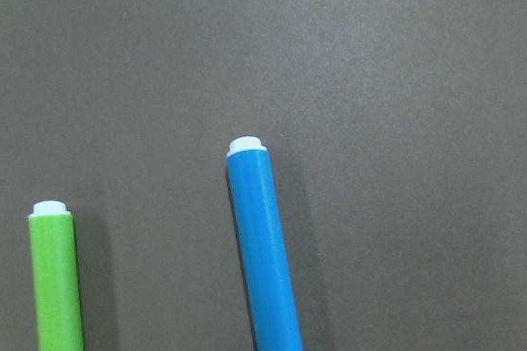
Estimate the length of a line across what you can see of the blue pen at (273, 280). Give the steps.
Real size ≈ 1.5 cm
Endpoints: (247, 285), (289, 278)
Size in pixels = √((289 − 247)² + (285 − 278)²) = 43 px
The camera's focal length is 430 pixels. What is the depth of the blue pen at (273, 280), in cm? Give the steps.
Distance from the camera = focal length × real size / size in pixels = 430 × 1.5 / 43 = 15.0 cm
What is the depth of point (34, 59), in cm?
18.1
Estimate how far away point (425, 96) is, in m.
0.168
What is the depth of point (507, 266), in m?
0.156
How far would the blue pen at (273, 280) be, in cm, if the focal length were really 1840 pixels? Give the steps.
Distance from the camera = focal length × real size / size in pixels = 1840 × 1.5 / 43 = 64.2 cm
